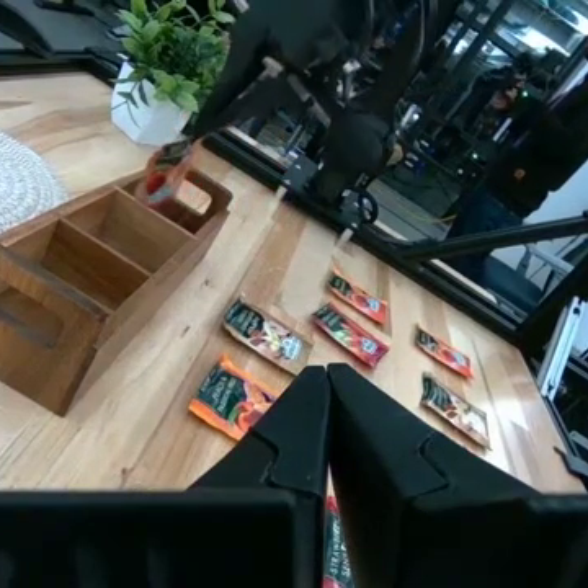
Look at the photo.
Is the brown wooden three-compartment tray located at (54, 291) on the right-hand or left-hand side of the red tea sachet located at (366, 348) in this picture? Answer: left
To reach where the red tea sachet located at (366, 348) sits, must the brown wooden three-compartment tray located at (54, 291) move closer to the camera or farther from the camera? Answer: farther
